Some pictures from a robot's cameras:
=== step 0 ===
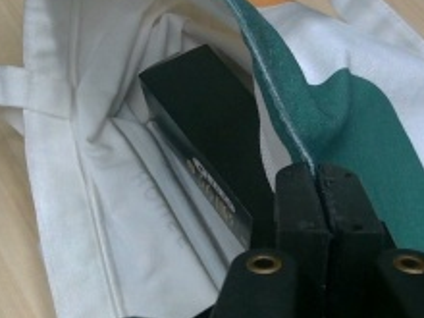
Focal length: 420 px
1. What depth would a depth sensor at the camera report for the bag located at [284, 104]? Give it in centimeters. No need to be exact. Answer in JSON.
{"answer_cm": 14}
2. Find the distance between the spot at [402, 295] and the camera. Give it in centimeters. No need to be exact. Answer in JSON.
{"answer_cm": 6}
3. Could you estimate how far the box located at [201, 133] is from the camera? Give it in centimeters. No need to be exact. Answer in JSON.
{"answer_cm": 23}
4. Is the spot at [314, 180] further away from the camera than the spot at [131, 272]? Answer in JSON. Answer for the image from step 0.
{"answer": false}
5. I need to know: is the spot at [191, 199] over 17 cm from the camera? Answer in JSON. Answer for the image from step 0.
{"answer": true}
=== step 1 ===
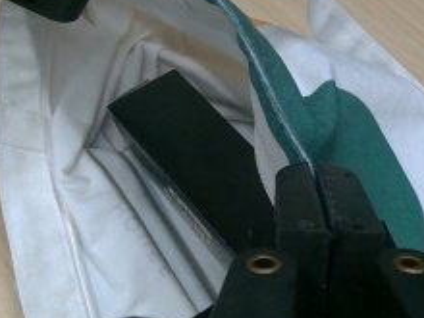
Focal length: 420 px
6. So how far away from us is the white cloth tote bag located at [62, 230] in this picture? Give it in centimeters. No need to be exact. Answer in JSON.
{"answer_cm": 24}
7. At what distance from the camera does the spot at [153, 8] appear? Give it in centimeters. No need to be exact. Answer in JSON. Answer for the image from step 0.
{"answer_cm": 30}
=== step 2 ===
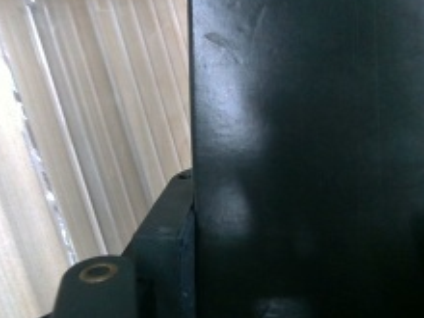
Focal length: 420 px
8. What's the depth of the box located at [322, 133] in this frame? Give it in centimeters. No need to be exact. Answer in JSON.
{"answer_cm": 8}
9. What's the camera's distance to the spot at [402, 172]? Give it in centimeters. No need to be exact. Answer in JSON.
{"answer_cm": 7}
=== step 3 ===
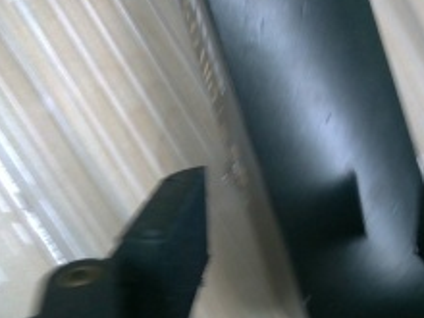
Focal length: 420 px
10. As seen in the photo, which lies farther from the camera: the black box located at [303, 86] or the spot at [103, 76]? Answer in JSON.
{"answer": "spot at [103, 76]"}
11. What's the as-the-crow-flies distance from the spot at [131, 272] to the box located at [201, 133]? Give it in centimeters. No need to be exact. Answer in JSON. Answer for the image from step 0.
{"answer_cm": 8}
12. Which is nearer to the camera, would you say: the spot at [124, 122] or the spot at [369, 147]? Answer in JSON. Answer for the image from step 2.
{"answer": "spot at [369, 147]"}
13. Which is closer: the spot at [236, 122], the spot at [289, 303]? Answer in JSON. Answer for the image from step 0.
{"answer": "spot at [289, 303]"}
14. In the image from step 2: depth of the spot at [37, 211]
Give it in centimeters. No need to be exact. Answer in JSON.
{"answer_cm": 23}
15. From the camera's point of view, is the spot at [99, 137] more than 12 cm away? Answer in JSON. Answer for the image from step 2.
{"answer": true}
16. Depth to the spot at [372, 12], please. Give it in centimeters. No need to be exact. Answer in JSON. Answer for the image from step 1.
{"answer_cm": 39}
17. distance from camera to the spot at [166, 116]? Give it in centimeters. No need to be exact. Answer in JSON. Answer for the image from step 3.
{"answer_cm": 17}
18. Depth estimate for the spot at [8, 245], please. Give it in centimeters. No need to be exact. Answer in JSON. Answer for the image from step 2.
{"answer_cm": 22}
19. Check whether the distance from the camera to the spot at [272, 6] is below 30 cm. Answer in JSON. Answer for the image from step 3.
{"answer": true}
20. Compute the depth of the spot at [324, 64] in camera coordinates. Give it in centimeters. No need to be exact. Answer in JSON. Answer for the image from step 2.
{"answer_cm": 8}
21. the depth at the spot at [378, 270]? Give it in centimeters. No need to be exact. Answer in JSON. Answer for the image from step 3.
{"answer_cm": 12}
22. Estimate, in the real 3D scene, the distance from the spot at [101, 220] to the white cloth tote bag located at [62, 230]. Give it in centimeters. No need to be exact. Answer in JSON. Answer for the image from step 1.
{"answer_cm": 2}
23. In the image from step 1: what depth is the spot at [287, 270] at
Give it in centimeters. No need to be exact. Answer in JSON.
{"answer_cm": 7}
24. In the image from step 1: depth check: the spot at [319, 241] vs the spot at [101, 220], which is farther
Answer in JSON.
{"answer": "spot at [101, 220]"}
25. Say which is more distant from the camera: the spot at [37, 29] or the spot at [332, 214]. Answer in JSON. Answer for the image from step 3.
{"answer": "spot at [37, 29]"}
